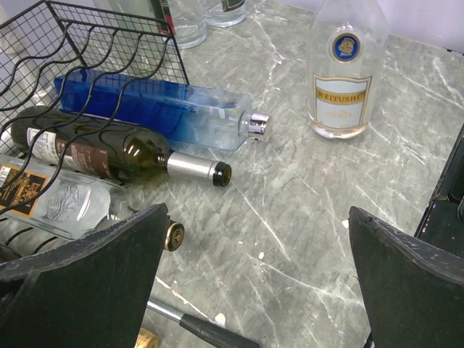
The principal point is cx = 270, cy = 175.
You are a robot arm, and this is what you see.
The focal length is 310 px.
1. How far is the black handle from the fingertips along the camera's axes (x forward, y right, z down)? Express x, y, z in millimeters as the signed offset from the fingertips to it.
148, -55, 130
